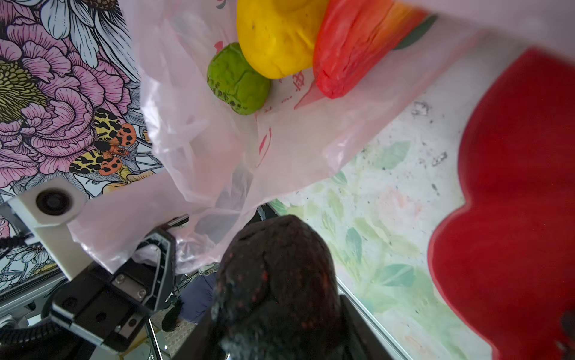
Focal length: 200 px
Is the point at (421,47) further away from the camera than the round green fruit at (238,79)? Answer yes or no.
no
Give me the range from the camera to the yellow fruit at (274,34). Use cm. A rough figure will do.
about 14 centimeters
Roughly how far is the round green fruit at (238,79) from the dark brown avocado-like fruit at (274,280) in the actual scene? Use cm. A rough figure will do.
about 20 centimeters
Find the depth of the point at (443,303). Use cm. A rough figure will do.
about 18 centimeters
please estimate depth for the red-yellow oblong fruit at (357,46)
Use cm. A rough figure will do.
about 12 centimeters
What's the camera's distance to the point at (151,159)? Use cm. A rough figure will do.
about 54 centimeters
